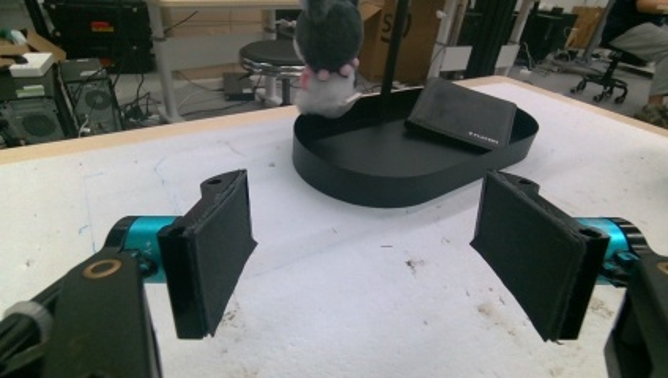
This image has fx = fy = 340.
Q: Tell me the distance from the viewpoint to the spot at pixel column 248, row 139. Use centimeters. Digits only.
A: 35.5
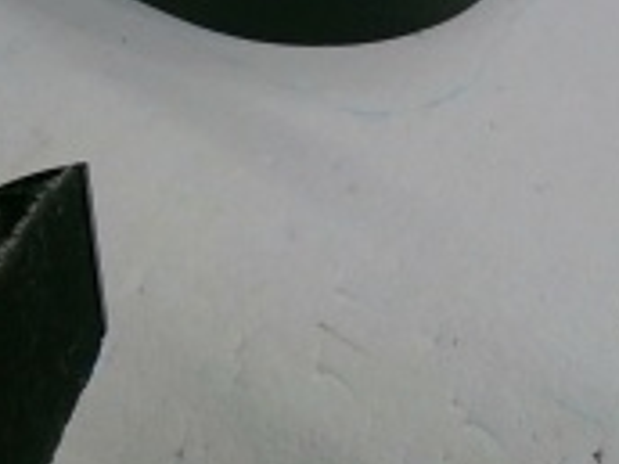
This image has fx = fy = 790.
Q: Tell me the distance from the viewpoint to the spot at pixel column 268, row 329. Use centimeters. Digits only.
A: 17.6
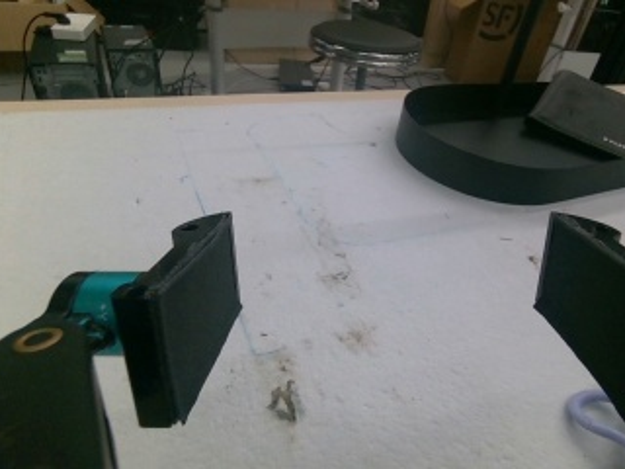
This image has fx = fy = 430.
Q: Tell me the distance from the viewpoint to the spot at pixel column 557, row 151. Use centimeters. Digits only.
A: 36.9
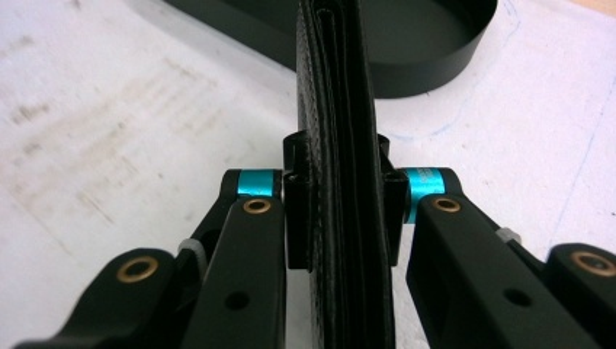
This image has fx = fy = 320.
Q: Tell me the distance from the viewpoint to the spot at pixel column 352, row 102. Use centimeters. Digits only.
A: 7.6
